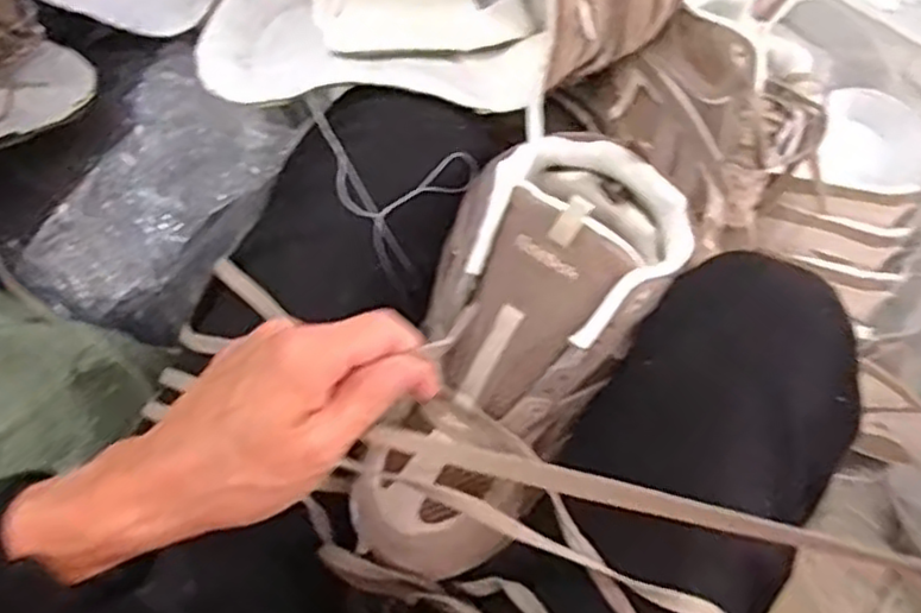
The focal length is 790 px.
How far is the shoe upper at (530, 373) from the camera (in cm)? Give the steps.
Endpoints: (627, 148), (368, 553)
Real size ≈ 24.4 cm
Size in the image = √((627 - 368)² + (553 - 148)²) = 481 px
Depth = focal length · real size / size in the image = 790 · 24.4 / 481 = 40.1 cm
